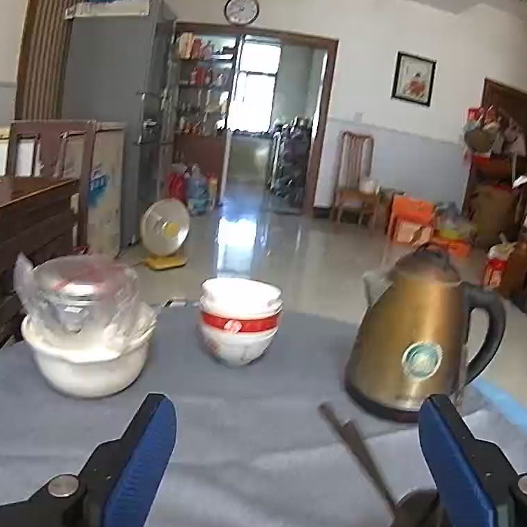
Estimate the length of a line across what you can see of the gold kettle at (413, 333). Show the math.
Actual size ≈ 21.8 cm
Opposite edges: (356, 402), (461, 277)
Size in pixels = √((461 - 356)² + (402 - 277)²) = 163 px
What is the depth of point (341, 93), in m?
4.298
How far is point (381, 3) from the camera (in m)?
3.899
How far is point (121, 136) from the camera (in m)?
2.318
